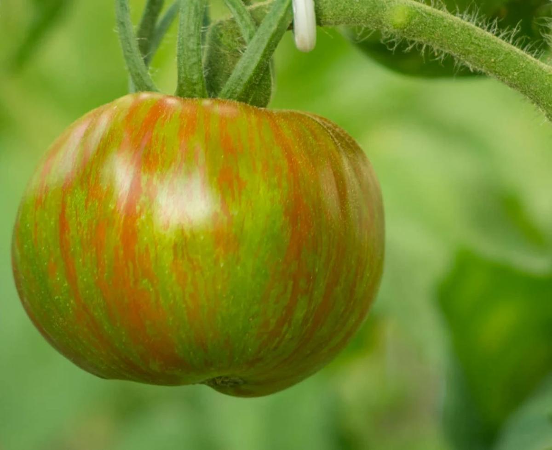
### the tomato at (199, 242) broader than 55 millimeters
(Y/N)
Y

